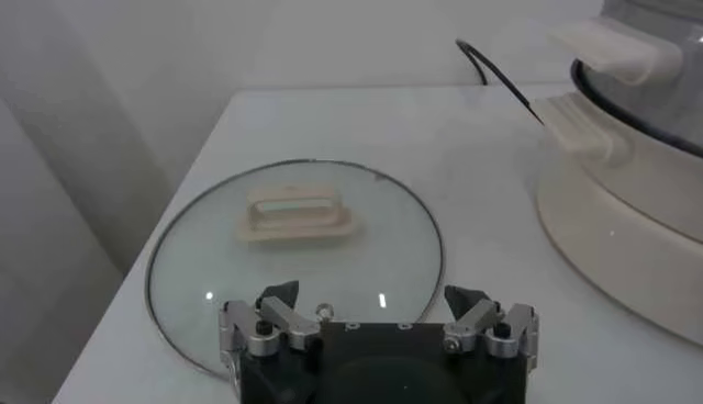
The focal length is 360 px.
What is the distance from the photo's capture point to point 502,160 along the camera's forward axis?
46.5 cm

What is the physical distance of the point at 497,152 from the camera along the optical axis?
18.92 inches

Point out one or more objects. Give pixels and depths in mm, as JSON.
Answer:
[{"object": "lid", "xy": [297, 247], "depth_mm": 350}]

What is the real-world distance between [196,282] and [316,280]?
4.22 inches

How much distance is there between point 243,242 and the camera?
0.355m

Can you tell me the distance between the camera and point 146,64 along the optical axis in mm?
599

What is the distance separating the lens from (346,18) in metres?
0.566

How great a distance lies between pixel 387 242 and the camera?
0.357 m

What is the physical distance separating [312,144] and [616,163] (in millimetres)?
347

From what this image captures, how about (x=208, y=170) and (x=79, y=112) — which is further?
(x=79, y=112)

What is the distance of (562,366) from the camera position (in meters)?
0.265

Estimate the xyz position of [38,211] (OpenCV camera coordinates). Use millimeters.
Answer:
(-479, 12, 544)

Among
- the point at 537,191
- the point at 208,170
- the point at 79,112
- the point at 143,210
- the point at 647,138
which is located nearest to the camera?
the point at 647,138

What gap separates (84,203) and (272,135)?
0.552m

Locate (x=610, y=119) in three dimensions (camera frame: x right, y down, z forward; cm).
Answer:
(18.2, -6.0, 25.3)

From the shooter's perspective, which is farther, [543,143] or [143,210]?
[143,210]

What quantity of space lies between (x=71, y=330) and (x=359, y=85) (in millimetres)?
646

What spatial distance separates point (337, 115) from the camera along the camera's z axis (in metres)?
0.557
